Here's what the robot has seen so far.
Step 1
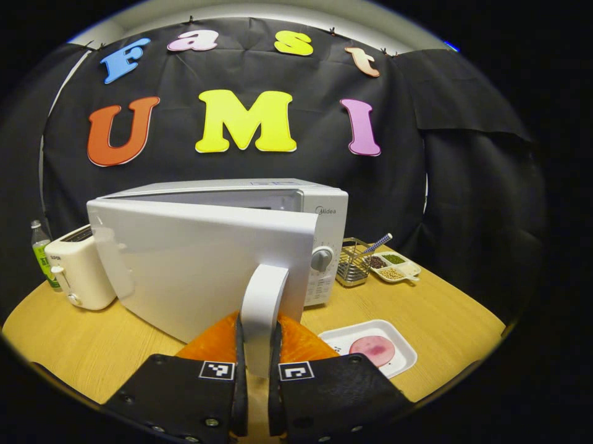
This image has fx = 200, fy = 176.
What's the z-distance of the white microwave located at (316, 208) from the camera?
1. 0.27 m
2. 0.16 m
1
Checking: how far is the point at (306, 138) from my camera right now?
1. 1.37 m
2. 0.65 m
2
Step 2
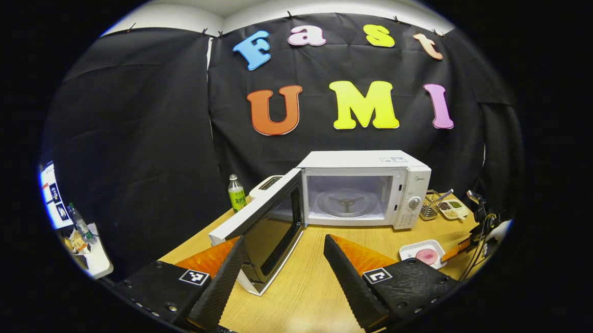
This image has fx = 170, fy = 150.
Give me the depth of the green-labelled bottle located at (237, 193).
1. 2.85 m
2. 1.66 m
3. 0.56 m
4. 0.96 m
3
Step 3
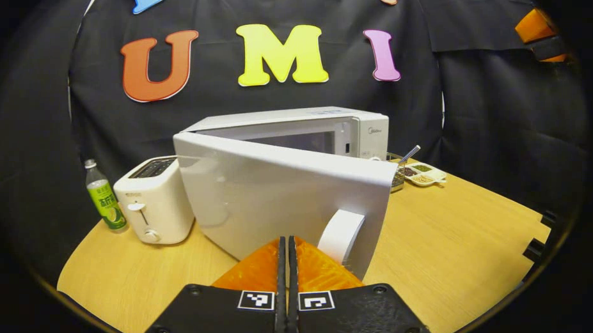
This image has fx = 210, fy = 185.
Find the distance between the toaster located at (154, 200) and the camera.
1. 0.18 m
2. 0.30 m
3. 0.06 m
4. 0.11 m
2
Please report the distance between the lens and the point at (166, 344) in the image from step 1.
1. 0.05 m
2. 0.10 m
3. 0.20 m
3
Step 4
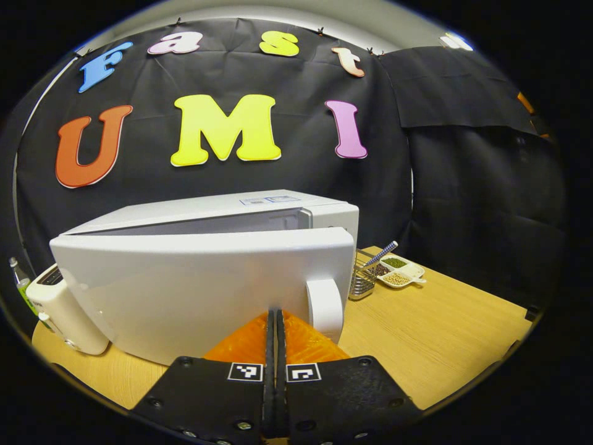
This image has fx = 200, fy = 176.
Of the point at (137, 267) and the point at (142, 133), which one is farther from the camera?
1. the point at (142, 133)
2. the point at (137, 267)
1
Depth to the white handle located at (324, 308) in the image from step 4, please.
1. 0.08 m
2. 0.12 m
2
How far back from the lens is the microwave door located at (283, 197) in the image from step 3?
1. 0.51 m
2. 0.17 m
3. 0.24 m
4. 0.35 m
2
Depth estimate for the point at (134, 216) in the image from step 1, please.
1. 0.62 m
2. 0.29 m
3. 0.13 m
3
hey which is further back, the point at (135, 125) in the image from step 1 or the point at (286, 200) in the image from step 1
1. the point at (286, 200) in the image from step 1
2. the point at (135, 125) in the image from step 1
2
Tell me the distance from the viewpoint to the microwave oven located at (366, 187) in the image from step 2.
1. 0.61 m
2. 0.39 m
1
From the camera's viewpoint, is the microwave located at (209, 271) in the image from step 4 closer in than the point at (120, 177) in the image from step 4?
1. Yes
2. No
1
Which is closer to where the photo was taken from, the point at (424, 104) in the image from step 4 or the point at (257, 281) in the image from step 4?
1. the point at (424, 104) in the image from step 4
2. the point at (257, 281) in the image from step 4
2
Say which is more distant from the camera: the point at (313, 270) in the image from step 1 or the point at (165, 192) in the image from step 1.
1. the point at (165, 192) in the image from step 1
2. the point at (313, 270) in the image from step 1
2
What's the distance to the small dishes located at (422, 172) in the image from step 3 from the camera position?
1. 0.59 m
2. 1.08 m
1
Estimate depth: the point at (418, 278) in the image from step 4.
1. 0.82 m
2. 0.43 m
2
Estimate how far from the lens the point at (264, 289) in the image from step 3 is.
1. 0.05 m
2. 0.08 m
2
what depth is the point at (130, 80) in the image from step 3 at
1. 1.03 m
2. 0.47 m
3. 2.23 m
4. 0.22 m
2
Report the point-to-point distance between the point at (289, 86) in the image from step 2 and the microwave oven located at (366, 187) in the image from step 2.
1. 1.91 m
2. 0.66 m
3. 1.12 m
2
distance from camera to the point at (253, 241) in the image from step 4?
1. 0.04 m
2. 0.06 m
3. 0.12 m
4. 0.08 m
3
